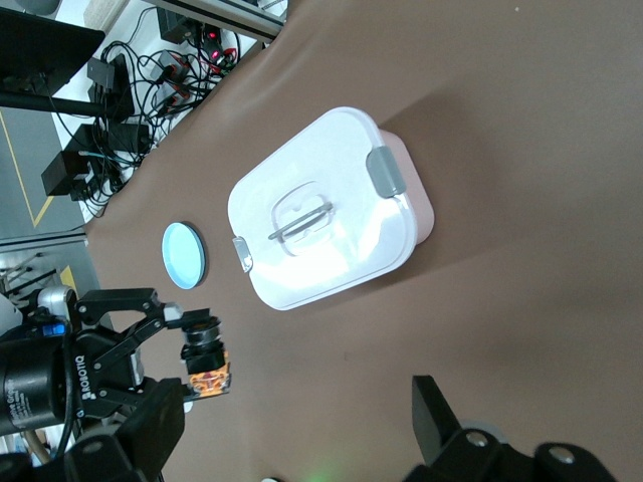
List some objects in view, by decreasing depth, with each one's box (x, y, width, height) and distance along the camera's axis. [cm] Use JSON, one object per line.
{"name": "black power adapter", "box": [41, 151, 48, 45], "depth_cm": 125.8}
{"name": "light blue round lid", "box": [162, 223, 44, 66], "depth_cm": 106.1}
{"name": "black monitor", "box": [0, 8, 104, 87], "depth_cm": 93.7}
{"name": "black power adapter", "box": [156, 8, 41, 36], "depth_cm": 87.5}
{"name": "white plastic storage box", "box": [228, 107, 206, 203], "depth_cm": 54.1}

